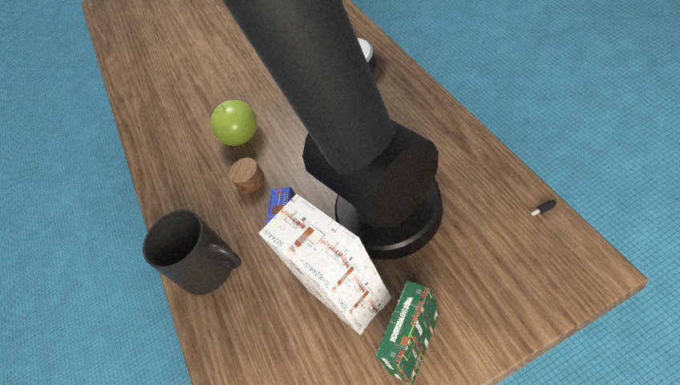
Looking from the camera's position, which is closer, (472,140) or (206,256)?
(206,256)

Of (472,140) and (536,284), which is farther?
(472,140)

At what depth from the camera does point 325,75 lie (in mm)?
415

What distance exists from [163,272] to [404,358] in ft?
1.085

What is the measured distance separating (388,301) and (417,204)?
0.410 ft

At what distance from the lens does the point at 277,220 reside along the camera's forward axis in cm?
52.9

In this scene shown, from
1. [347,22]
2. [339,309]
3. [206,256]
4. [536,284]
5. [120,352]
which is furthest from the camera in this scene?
[120,352]

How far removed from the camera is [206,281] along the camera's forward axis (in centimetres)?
67.7

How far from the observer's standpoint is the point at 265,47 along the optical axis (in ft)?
1.285

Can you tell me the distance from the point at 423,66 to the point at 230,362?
1.501m

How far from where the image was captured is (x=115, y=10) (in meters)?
1.238

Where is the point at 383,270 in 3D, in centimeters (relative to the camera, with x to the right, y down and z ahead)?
(5.6, 10.1, 64.1)

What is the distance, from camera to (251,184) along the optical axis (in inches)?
30.18

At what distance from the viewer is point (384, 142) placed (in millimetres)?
517

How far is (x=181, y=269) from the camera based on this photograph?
2.097 feet

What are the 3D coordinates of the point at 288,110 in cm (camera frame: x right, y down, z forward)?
(-8.9, -14.1, 85.8)

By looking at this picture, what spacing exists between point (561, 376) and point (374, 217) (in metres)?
0.910
